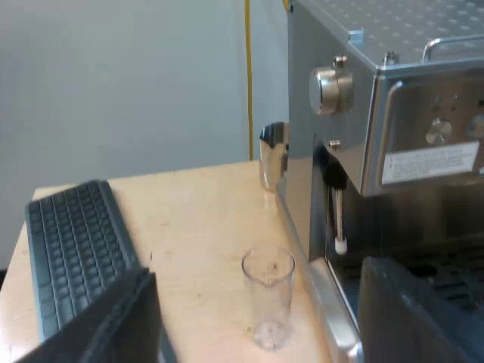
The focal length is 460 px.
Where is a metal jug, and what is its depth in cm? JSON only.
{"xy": [272, 154], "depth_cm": 70.0}
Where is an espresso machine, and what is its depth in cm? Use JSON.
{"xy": [393, 98], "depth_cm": 29.2}
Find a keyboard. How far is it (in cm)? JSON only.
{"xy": [76, 245], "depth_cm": 63.3}
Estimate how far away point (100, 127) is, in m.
1.039
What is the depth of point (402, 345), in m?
0.094
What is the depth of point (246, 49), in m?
1.014
